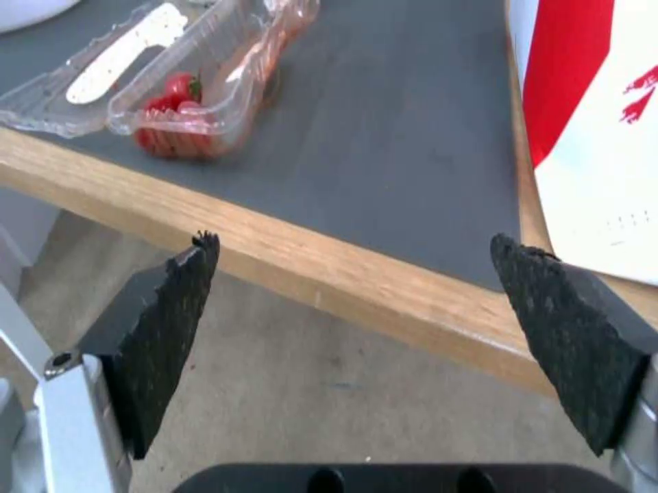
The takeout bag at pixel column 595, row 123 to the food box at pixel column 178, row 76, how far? 10 in
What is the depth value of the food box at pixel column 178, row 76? 9 in
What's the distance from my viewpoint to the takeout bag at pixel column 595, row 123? 6 in
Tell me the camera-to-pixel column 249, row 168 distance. 9 in
